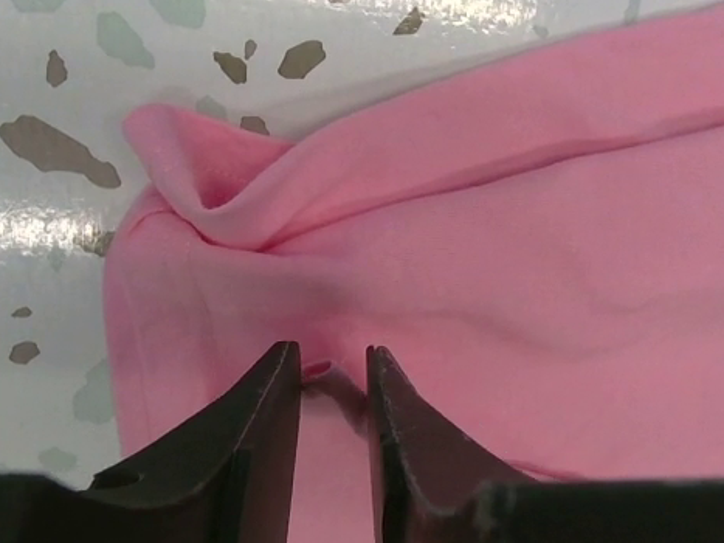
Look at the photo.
From where the picture was taken, the shirt at pixel (557, 239) is about 18 centimetres away.
The camera is separated from pixel (312, 360) by 18 centimetres.
The camera is separated from pixel (462, 120) by 17 centimetres.
